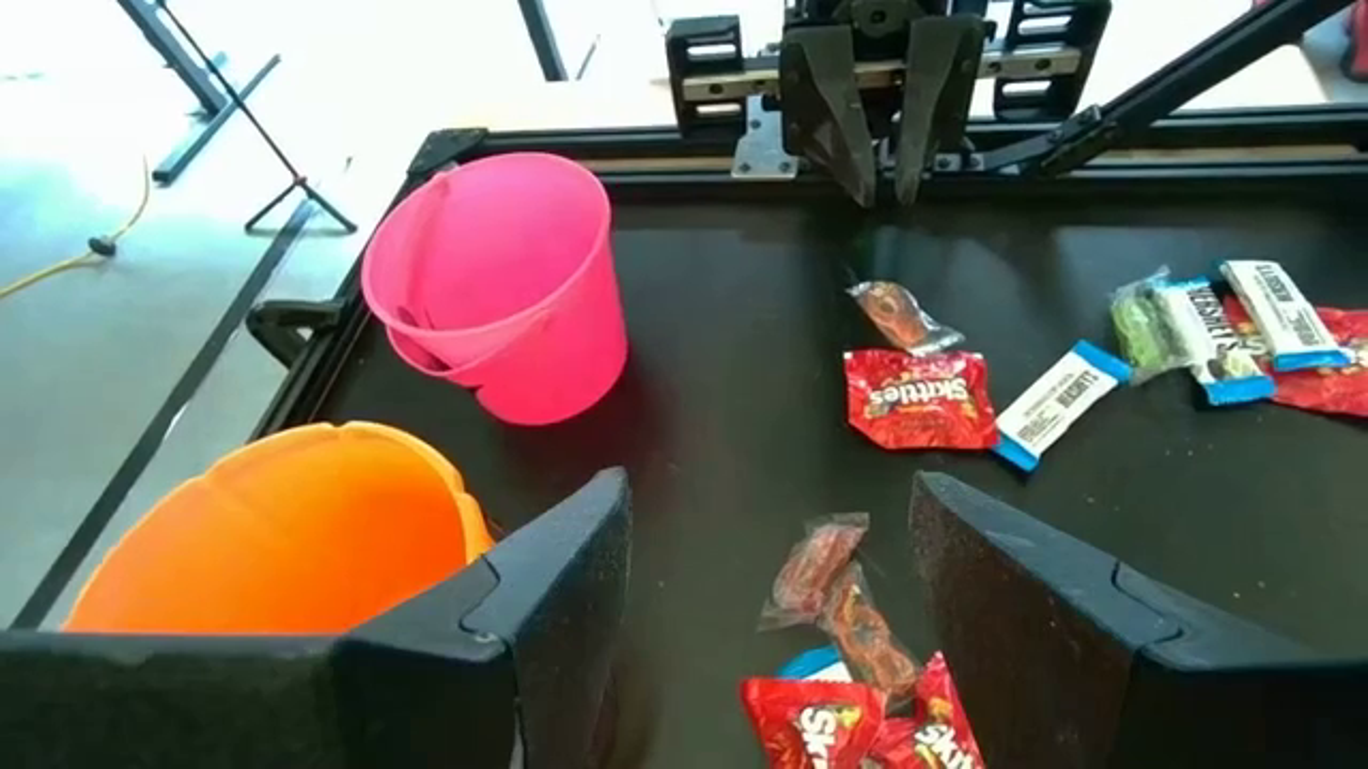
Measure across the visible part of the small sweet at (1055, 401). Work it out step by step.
True size ≈ 2.9 cm
Endpoints: (1037, 382), (1074, 421)
Size in the image = √((1074 - 1037)² + (421 - 382)²) = 54 px
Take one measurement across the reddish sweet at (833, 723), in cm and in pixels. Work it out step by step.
True size ≈ 5.5 cm
Endpoints: (753, 723), (881, 723)
Size in the image = 881 - 753 = 128 px
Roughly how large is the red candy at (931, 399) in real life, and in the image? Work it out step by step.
True size ≈ 7.8 cm
Endpoints: (849, 399), (988, 399)
Size in the image = 988 - 849 = 139 px
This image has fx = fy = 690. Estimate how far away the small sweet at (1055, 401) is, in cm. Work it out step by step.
Distance = focal length × true size / size in the image = 690 × 2.9 / 54 = 37.1 cm
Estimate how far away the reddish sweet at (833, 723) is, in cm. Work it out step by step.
Distance = focal length × true size / size in the image = 690 × 5.5 / 128 = 29.6 cm
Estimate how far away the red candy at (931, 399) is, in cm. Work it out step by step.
Distance = focal length × true size / size in the image = 690 × 7.8 / 139 = 38.7 cm
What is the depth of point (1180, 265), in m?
0.436
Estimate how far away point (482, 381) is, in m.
0.392
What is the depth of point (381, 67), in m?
2.509
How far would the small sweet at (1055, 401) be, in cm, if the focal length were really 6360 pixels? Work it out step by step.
Distance = focal length × true size / size in the image = 6360 × 2.9 / 54 = 341.6 cm
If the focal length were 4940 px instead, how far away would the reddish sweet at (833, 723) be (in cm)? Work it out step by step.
Distance = focal length × true size / size in the image = 4940 × 5.5 / 128 = 212.3 cm
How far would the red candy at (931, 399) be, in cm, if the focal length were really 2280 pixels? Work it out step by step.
Distance = focal length × true size / size in the image = 2280 × 7.8 / 139 = 127.9 cm
